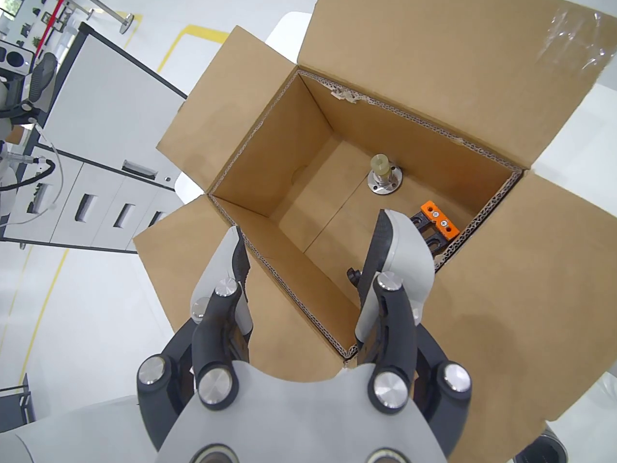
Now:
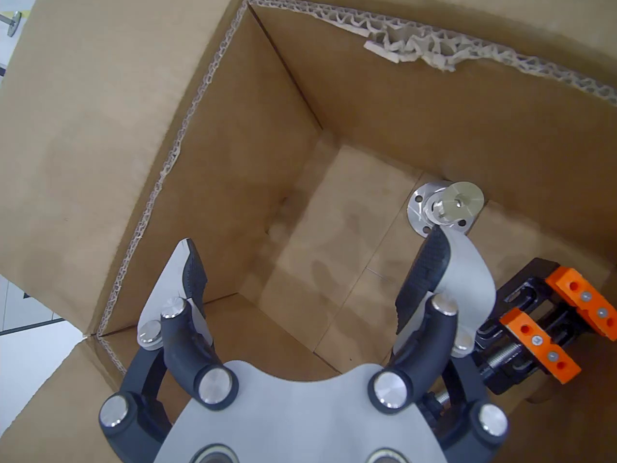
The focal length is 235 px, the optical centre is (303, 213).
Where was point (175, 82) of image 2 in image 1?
[264, 98]
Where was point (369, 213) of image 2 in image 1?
[348, 178]
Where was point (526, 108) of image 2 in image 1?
[383, 117]
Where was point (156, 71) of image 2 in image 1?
[258, 93]
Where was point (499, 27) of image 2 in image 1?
[363, 90]
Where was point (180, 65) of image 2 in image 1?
[268, 92]
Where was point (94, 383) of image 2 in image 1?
[208, 206]
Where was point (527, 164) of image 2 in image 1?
[404, 145]
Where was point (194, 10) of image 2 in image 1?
[276, 72]
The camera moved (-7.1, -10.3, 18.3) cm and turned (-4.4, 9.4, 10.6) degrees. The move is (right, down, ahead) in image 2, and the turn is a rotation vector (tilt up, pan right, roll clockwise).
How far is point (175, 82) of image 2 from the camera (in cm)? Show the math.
Match in image 1: (264, 98)
Lens distortion: too large to triangulate
Depth ≈ 12.4 cm
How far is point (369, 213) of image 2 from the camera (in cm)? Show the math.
Match in image 1: (348, 178)
Lens distortion: small
With the camera's turn undone = (348, 178) rotated by (4.4, -9.4, -10.6) degrees = (301, 156)
Shift in x = 301 − 369 = -68 px
Pixels from centre = 301 − 303 = -2 px
Depth = (focal length × move right − pixels from centre × move ahead) / shift = (235 × (-7.1) − (-2) × 18.3) / (-68) = (-1668.5 − (-36.6)) / (-68) = -1631.9 / (-68) = 24.0 cm
